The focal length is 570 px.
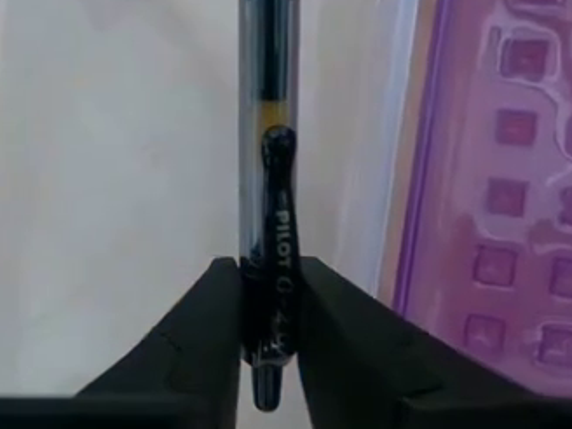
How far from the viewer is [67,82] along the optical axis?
0.158m

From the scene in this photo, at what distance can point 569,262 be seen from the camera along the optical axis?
14.2 centimetres

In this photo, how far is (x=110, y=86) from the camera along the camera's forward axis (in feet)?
0.512

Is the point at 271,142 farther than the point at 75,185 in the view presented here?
No

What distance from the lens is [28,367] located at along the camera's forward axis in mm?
168

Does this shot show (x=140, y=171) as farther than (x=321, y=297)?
Yes

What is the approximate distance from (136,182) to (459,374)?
113 mm

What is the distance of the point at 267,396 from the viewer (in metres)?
0.100

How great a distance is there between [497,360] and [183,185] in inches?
3.55

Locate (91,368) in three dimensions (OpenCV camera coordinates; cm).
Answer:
(-5.8, 4.6, 16.5)

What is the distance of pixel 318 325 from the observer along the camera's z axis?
0.286 feet

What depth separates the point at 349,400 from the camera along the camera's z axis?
76 millimetres

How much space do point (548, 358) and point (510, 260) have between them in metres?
0.024

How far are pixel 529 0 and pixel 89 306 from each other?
14.1cm

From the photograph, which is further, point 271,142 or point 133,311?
point 133,311

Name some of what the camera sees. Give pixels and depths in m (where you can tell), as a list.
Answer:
- clear plastic box [84, 128]
- black pen [269, 93]: 0.089 m

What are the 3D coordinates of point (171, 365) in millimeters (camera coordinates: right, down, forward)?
(-13, 17, 64)

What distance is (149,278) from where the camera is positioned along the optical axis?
0.159 m
